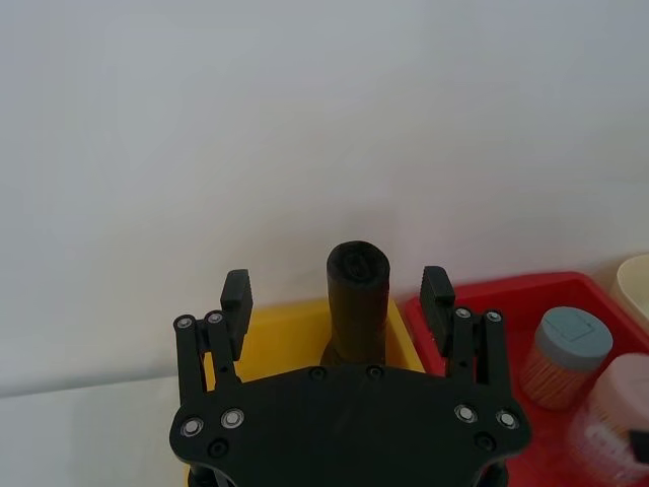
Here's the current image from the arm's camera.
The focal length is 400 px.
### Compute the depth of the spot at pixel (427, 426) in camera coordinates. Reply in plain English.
The distance from the camera to the spot at pixel (427, 426) is 10.1 cm.

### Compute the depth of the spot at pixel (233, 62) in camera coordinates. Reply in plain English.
The distance from the camera to the spot at pixel (233, 62) is 26.1 cm.

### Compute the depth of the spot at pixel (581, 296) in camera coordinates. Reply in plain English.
The distance from the camera to the spot at pixel (581, 296) is 39.3 cm.

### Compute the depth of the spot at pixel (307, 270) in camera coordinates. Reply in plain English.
The distance from the camera to the spot at pixel (307, 270) is 38.1 cm.

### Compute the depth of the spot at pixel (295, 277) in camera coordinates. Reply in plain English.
The distance from the camera to the spot at pixel (295, 277) is 38.5 cm.

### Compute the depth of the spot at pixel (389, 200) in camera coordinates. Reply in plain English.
The distance from the camera to the spot at pixel (389, 200) is 33.8 cm.

